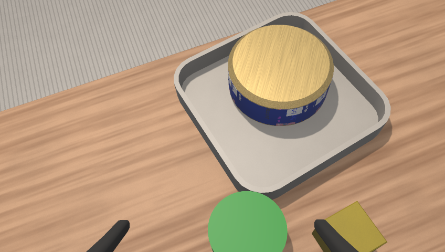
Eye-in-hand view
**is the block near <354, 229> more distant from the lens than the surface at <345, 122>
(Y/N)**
N

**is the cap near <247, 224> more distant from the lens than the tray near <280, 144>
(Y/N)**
N

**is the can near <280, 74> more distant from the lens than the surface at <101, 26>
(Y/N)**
N

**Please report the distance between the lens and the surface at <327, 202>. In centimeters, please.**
Somewhere near 28.9 centimeters.

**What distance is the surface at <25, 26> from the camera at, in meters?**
Around 1.384 meters.

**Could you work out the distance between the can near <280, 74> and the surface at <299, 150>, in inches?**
It's about 2.4 inches.

